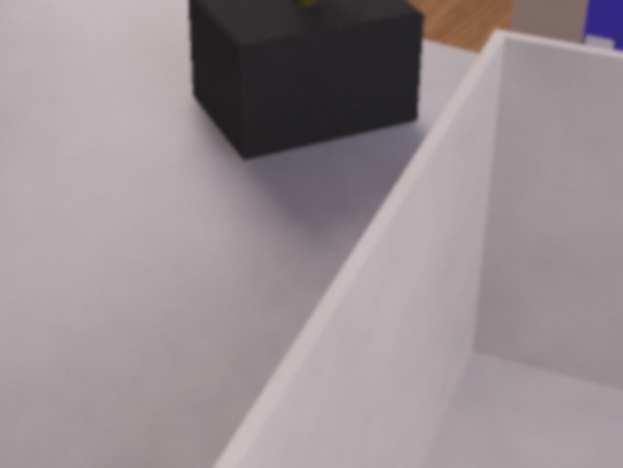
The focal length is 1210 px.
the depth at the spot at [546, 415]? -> 21.5 in
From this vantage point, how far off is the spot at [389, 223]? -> 14.9 in
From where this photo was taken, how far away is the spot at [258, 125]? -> 28.3 in
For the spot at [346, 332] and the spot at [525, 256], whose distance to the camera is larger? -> The spot at [525, 256]
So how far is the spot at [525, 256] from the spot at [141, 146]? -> 11.5 in
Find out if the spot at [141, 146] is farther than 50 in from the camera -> No
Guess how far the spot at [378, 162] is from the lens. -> 28.7 in
